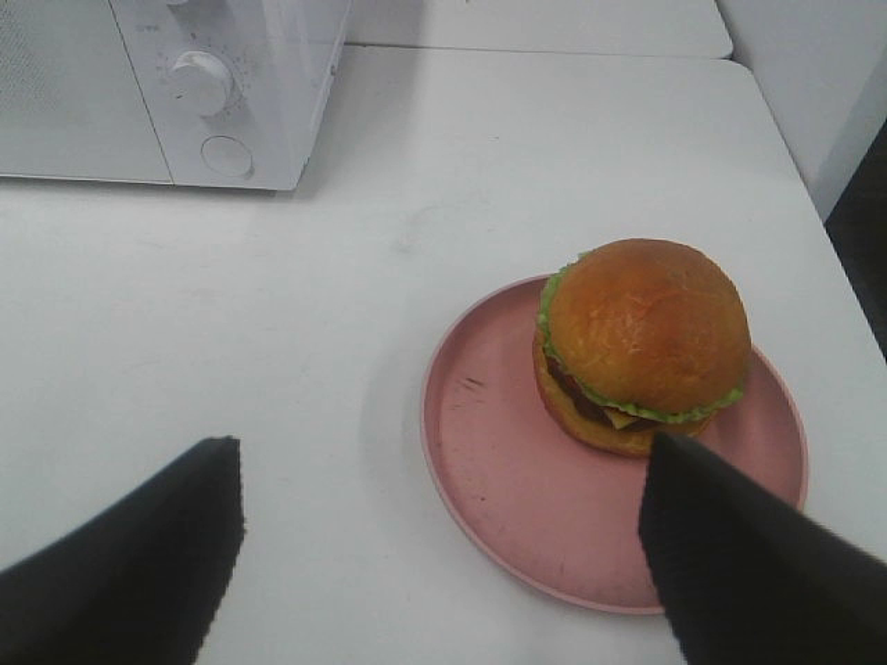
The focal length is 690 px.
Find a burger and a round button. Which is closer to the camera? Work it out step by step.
Burger: pixel (642, 342), depth ≈ 31.3 cm
Round button: pixel (226, 155), depth ≈ 48.4 cm
Comparison: 31.3 < 48.4
Answer: burger
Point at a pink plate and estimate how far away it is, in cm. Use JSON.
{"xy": [549, 504], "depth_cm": 36.4}
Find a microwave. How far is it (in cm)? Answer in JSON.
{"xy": [204, 93], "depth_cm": 43.0}
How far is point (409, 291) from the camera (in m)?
0.464
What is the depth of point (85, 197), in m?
0.521
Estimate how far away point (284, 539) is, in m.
0.352
